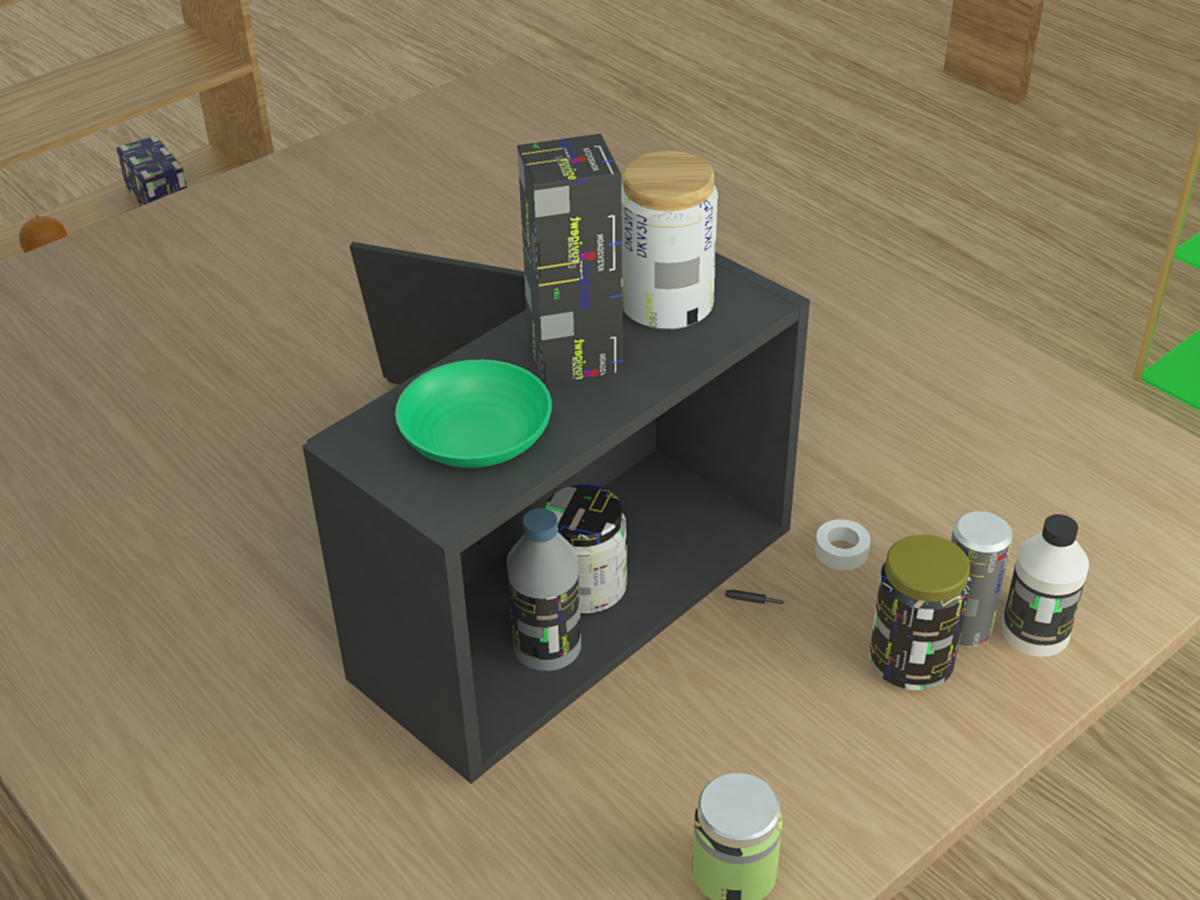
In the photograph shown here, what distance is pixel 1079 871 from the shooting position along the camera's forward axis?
209.8 cm

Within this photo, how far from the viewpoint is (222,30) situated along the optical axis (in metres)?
2.45

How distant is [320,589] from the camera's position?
5.125 ft

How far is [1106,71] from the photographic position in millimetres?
3784

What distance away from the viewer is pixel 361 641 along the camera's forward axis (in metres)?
1.40

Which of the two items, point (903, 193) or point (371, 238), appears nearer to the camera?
point (371, 238)

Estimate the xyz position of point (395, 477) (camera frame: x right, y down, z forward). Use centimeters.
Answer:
(-16.3, 2.2, 125.2)

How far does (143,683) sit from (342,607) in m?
0.23

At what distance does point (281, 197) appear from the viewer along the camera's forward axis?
2.12m

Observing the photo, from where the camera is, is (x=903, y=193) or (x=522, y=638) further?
(x=903, y=193)

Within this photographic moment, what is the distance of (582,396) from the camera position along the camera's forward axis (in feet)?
4.35

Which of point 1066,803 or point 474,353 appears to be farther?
point 1066,803

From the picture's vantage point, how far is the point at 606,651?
4.838 ft

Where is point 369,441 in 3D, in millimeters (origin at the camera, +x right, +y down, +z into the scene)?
(-189, -7, 1286)

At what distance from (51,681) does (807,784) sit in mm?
710

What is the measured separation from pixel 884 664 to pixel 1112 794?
920 millimetres

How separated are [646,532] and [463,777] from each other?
339 mm
